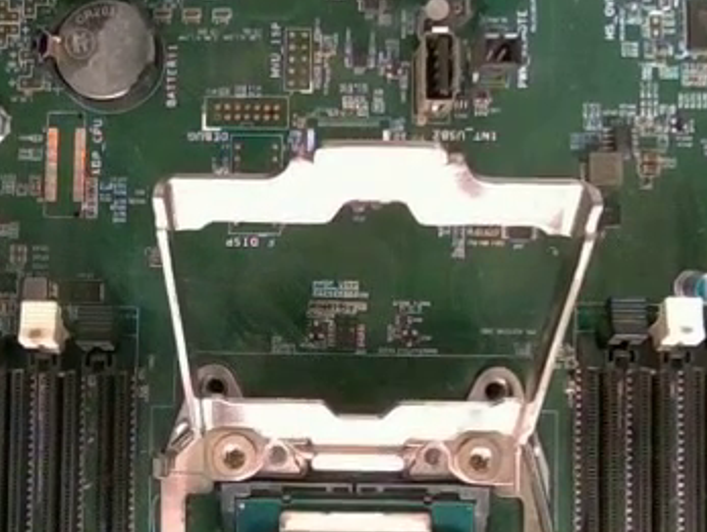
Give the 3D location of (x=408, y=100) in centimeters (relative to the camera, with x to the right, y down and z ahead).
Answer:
(1.1, -3.3, 16.4)

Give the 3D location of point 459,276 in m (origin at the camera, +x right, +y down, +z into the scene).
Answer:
(0.021, 0.002, 0.162)

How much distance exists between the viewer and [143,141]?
0.161 m

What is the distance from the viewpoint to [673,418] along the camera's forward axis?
157 mm

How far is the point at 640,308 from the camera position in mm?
147

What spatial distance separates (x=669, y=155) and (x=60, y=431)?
0.133 meters

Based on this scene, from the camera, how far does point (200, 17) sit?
16.4 cm

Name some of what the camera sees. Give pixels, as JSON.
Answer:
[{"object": "cpu cover", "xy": [247, 196]}]

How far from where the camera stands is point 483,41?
0.517 ft

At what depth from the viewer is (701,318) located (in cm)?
14.5

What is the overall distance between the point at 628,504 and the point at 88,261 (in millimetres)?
116

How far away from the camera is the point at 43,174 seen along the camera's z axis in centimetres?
16.0

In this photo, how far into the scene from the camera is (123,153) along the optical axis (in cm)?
16.1

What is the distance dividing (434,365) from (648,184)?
5.6 cm
